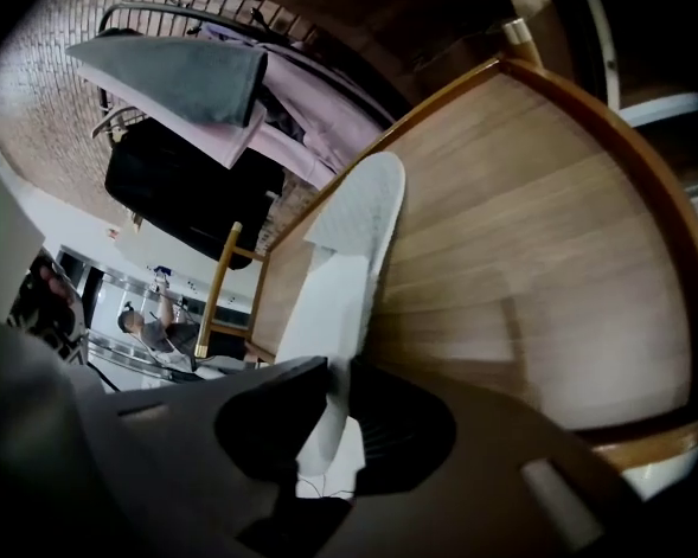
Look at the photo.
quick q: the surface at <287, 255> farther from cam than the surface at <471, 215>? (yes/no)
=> Yes.
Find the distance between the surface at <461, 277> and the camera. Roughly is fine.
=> About 10cm.
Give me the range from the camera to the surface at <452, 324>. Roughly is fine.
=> About 10cm.
